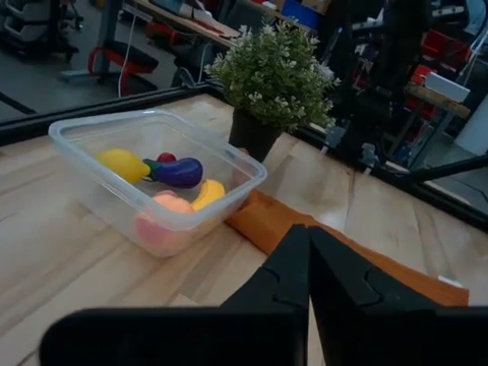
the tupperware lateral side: Left.
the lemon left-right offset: Left by 6.7 in.
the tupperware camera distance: 10.5 in.
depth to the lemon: 13.1 in.
